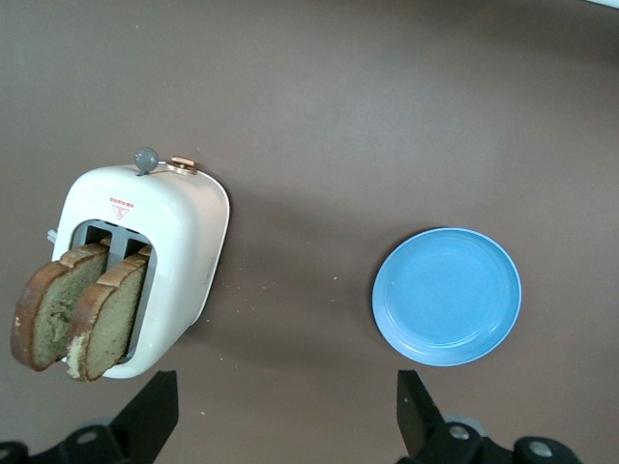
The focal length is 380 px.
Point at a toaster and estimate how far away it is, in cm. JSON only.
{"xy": [164, 205], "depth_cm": 35.9}
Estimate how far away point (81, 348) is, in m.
0.31
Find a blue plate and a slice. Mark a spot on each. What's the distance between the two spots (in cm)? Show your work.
Blue plate: at (448, 294), depth ≈ 52.7 cm
Slice: at (100, 333), depth ≈ 32.5 cm
Offset across the image ≈ 37.7 cm
Depth offset = 52.7 − 32.5 = 20.2 cm
Straight-line distance = √(offset across the image² + depth offset²) = √(37.7² + 20.2²) = 42.8 cm
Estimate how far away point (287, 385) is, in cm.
57.1
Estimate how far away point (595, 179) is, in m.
0.49
